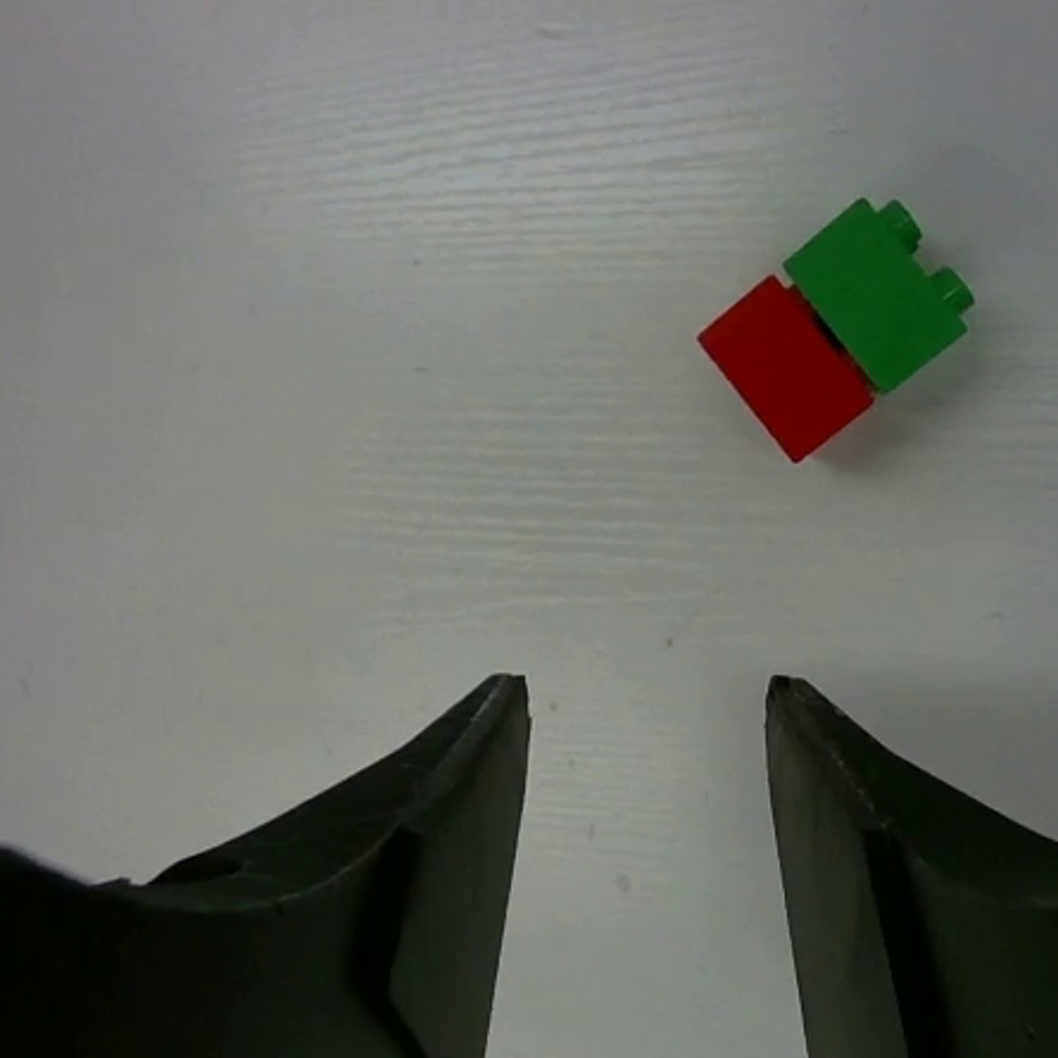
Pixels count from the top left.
**I'd like the real length of the small green plastic brick located at x=892, y=310, please. I need it in cm.**
3.0 cm

**Calculate the distance from the small red plastic brick located at x=771, y=345 to the small green plastic brick located at x=892, y=310. I need it in cm.**
2.3 cm

**Teleop here, how wide is the small red plastic brick located at x=771, y=345 so I can set the jaws (cm)?**
1.9 cm

**open gripper how much for the small green plastic brick located at x=892, y=310 (cm)?**
1.9 cm

**The small red plastic brick located at x=771, y=345, length end to end (cm)?**
3.1 cm

